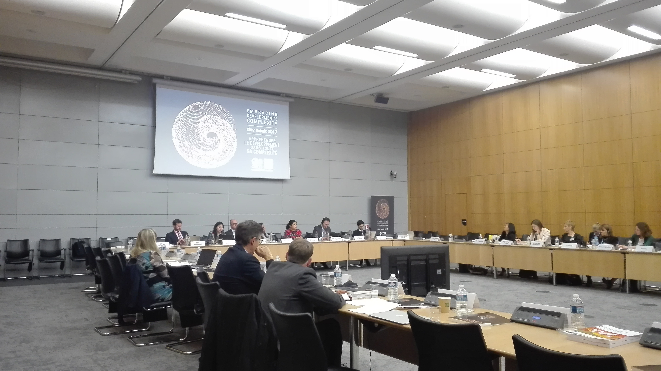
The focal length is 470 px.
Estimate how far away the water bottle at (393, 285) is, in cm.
346.7
